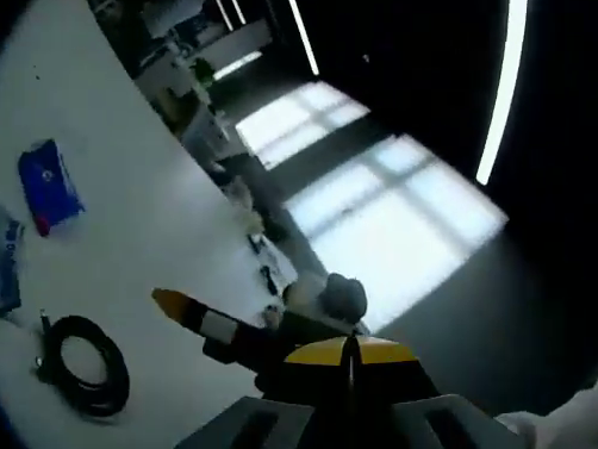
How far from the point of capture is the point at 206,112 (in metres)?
1.339

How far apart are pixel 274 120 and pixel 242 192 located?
2.270 metres

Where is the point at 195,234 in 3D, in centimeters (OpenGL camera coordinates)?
(-29.7, -2.5, -68.4)

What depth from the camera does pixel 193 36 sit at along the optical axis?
372.3 cm

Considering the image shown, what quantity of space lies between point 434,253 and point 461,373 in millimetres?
1147

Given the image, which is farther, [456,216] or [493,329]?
[456,216]

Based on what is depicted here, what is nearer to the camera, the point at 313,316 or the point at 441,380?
the point at 313,316

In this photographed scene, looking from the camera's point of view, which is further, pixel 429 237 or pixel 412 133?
pixel 412 133

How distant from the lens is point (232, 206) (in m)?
1.328

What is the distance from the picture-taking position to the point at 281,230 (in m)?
2.716

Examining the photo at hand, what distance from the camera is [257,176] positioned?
2.578 metres

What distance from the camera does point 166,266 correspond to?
0.456m

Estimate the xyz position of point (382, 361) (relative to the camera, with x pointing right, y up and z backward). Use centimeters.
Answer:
(2.9, -5.1, -8.0)

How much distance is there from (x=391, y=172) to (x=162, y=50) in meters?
2.997

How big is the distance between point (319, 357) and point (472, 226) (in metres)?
2.591

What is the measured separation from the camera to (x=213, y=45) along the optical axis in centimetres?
396.8

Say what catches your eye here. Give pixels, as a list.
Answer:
- blue packet [49,181]
- black cable coil [85,360]

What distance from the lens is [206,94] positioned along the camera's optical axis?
301.6 cm
